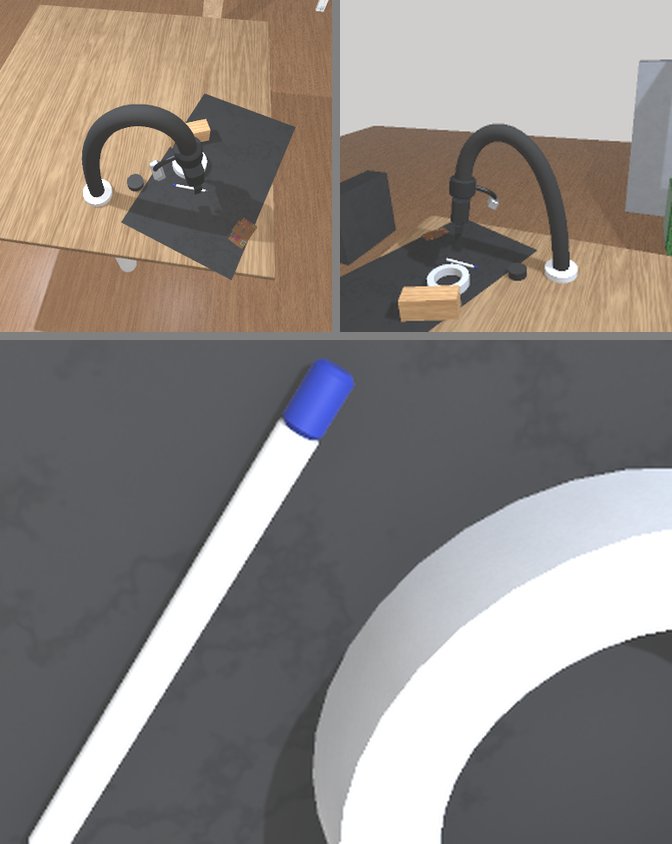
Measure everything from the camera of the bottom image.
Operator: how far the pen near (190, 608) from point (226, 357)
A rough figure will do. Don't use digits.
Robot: four centimetres
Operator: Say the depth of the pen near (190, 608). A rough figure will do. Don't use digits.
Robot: nineteen centimetres
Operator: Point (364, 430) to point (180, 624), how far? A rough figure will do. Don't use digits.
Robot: four centimetres
